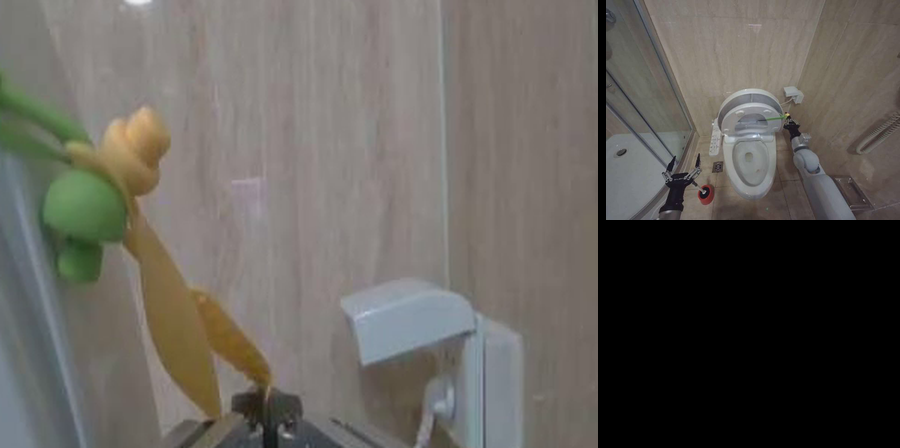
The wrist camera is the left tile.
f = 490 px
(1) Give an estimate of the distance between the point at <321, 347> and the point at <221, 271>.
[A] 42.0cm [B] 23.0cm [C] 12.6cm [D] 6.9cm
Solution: [C] 12.6cm
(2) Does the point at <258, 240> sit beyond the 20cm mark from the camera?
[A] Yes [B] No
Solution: [A] Yes
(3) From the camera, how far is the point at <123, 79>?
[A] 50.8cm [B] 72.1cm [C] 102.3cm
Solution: [A] 50.8cm
